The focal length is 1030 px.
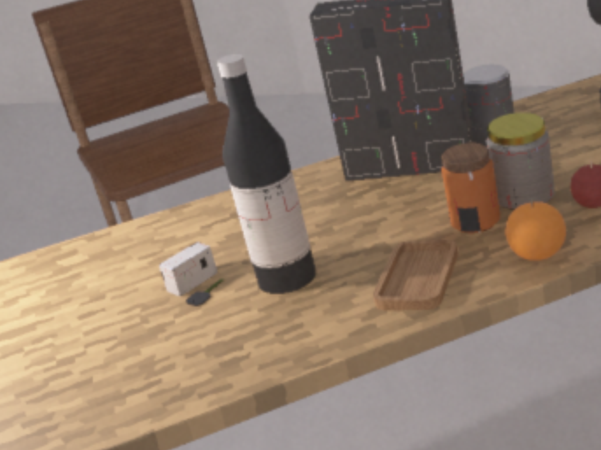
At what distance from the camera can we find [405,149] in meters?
1.519

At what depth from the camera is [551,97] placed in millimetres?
1686

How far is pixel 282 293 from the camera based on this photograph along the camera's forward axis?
132.1 cm

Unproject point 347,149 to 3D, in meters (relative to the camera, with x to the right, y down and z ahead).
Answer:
(0.069, -0.112, 1.538)

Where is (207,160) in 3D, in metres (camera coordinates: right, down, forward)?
(-0.238, -0.170, 2.762)

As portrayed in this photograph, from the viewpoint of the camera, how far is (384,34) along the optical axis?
4.712 feet

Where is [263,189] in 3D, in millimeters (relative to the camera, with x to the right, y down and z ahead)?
(-43, -42, 1254)

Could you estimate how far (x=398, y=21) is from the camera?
142.3 centimetres

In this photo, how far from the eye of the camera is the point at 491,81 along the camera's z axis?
4.966 feet

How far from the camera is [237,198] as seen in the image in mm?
1277

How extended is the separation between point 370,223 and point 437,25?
289 mm

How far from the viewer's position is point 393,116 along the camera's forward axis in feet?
4.908

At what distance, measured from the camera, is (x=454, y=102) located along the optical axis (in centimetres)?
146.5
